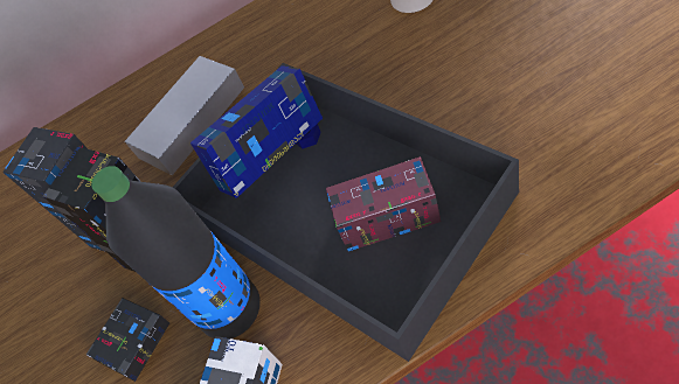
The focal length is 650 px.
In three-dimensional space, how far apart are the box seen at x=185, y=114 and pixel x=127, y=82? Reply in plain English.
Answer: Just about 0.212 m.
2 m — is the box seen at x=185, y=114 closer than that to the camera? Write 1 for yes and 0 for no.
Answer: 1
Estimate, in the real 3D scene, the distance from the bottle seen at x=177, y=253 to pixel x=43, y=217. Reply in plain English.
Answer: roughly 0.466 m
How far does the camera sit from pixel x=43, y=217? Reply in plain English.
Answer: Roughly 1.009 m from the viewpoint.
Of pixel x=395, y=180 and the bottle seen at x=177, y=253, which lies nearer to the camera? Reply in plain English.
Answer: The nearer one is the bottle seen at x=177, y=253.
